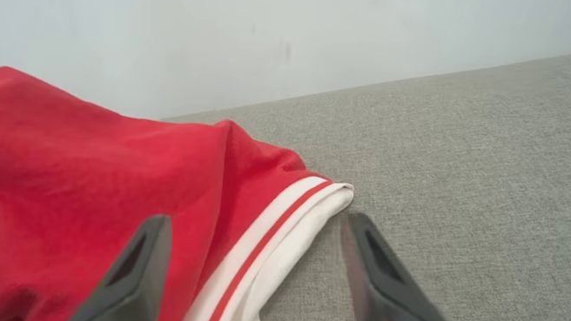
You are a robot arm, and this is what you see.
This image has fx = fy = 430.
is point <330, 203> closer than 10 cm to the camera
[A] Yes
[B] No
[B]
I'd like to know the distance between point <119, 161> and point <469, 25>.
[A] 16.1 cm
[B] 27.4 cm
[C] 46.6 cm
[C]
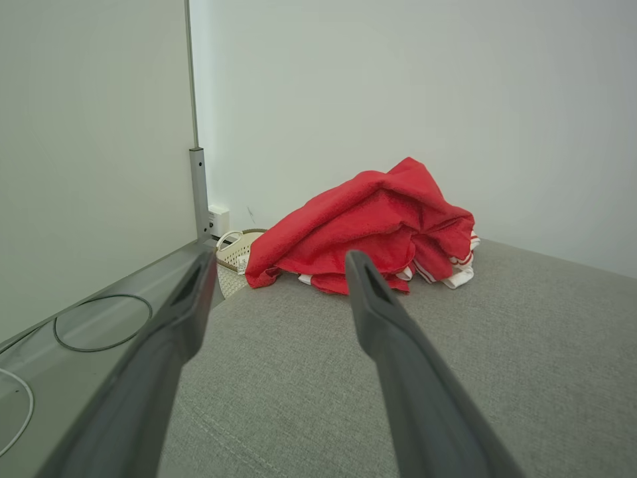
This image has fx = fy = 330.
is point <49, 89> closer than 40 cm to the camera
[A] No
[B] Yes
[A]
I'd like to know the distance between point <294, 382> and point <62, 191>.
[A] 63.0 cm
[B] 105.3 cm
[A]
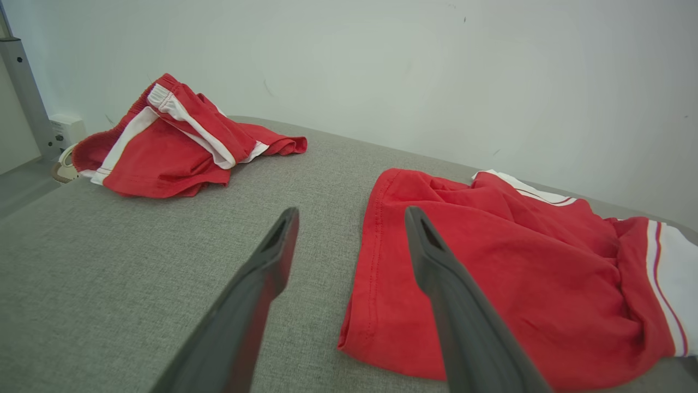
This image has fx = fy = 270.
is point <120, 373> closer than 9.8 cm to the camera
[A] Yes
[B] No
[B]
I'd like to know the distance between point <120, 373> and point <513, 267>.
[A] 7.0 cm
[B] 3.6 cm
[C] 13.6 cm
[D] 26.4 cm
[D]
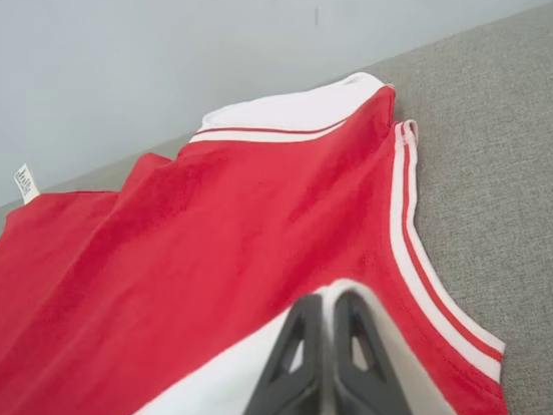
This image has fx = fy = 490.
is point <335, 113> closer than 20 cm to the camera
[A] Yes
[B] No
[B]
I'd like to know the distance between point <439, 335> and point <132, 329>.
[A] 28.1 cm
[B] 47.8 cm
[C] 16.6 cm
[C]
